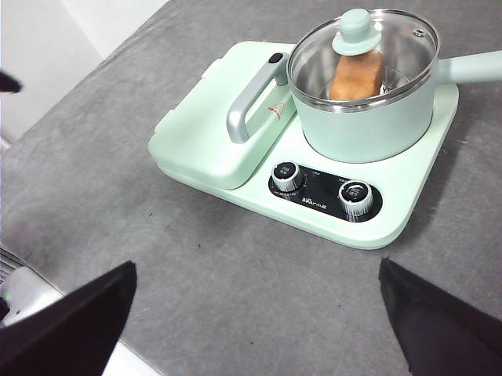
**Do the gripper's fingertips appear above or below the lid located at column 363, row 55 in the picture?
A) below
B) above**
A)

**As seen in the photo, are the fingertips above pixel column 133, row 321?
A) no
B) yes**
B)

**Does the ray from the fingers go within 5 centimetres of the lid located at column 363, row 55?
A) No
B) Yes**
A)

